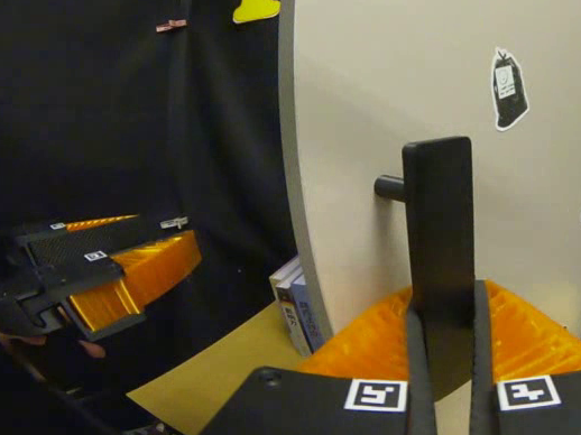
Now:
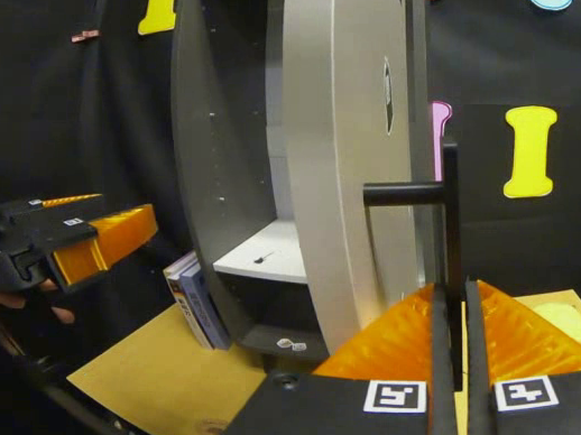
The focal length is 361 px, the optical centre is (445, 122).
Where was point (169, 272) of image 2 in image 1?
[277, 280]
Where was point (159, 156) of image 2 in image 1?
[261, 151]
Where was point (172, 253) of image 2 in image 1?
[276, 259]
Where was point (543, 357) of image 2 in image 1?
on the gripper
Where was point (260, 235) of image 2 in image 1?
hidden
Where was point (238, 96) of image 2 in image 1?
hidden
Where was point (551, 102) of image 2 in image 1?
out of view
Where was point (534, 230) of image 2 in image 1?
out of view
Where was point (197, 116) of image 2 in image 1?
hidden
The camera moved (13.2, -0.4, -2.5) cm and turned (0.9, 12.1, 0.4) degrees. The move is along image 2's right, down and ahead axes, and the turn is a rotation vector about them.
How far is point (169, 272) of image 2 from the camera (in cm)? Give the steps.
In image 1: (277, 280)
Lens distortion: too large to triangulate
Depth by eye ≈ 47.9 cm
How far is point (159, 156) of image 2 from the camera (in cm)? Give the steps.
In image 1: (261, 151)
Lens distortion: too large to triangulate
Depth by eye ≈ 75.4 cm
